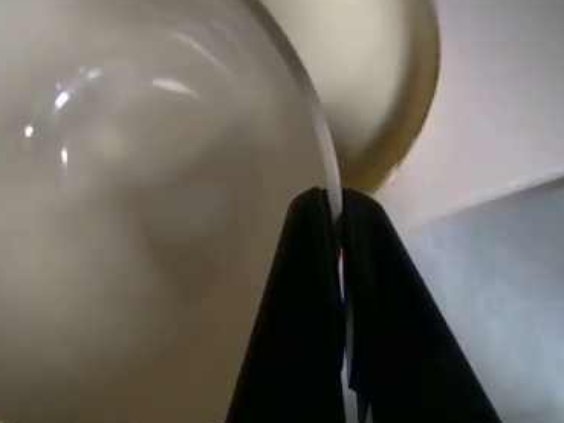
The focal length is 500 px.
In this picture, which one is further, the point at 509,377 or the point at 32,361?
the point at 509,377

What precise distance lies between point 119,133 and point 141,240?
0.128ft

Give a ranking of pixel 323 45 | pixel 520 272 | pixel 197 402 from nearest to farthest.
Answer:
pixel 197 402 < pixel 323 45 < pixel 520 272

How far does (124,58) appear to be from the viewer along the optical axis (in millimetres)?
171

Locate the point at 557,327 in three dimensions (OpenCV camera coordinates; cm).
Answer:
(33.6, 14.2, 59.4)

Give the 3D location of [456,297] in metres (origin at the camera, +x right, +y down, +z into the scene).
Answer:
(0.223, 0.110, 0.630)

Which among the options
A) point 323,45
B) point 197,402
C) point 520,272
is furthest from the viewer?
point 520,272

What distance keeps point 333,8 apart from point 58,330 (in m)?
0.171

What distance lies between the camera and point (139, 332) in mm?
176

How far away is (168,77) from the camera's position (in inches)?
6.67

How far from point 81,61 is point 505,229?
0.564m

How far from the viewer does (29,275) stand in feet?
0.593

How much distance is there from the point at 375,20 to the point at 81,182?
0.455 feet

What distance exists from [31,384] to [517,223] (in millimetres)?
585

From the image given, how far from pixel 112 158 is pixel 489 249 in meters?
0.544

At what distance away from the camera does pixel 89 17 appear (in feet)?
0.536

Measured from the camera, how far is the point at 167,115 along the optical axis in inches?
6.85

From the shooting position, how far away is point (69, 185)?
0.187 m

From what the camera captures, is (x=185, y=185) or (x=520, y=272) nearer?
(x=185, y=185)

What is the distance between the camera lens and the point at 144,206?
7.18 inches

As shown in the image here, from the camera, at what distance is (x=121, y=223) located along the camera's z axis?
0.185 meters

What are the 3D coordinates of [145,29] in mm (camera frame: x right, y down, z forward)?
(-43, -58, 162)

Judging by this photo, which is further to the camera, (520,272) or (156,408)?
(520,272)
